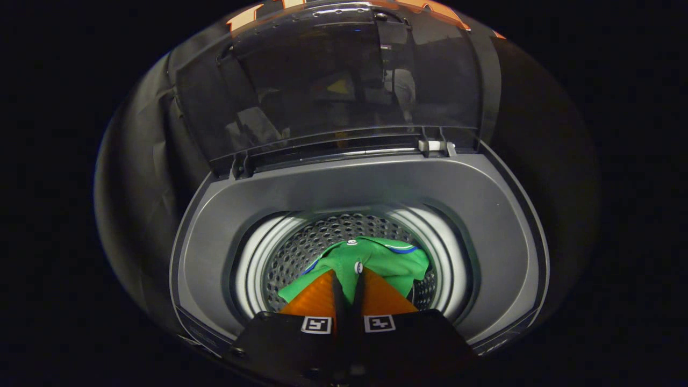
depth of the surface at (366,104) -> 152 mm.
